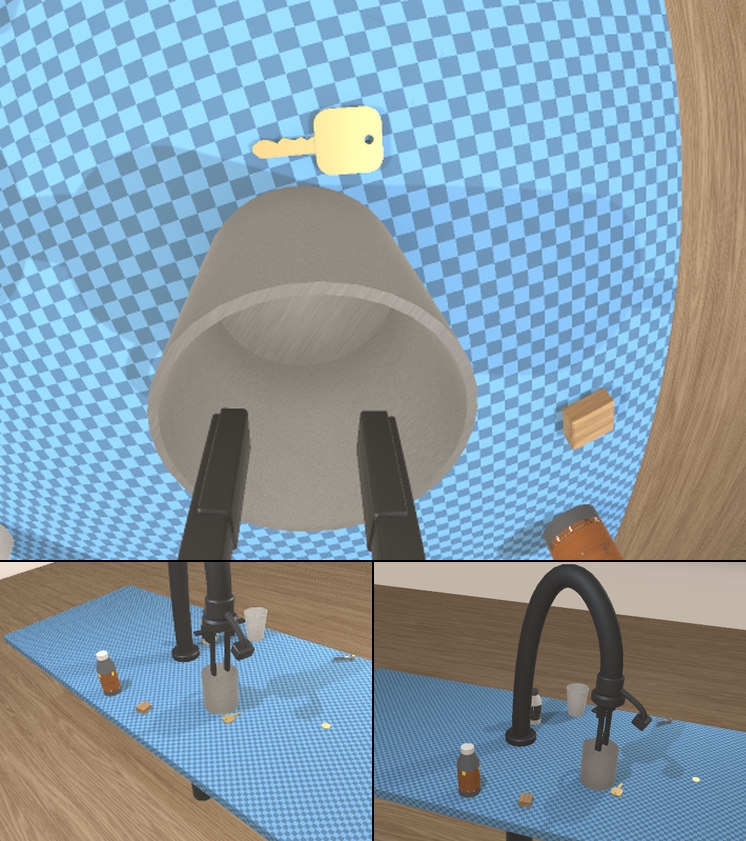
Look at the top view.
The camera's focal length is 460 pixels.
Say the depth of the mug located at [310, 358].
1. 12.1 inches
2. 17.1 inches
3. 8.5 inches
4. 24.4 inches
3

I'd like to know the distance between the mug located at [310, 358] and the block located at [588, 419].
1. 1.7 inches
2. 2.7 inches
3. 4.3 inches
4. 6.9 inches
4

Based on this photo, what's the distance between the surface at [624, 426] and the key located at [336, 141]?
1. 15.6 inches
2. 11.0 inches
3. 21.9 inches
4. 7.8 inches
2

Judging by depth only, is the key located at [336, 141] nearer to the viewer than the block located at [588, 419]?
1. No
2. Yes
2

How far does the camera sit from the surface at [624, 426]?
1. 20.0 inches
2. 11.4 inches
2

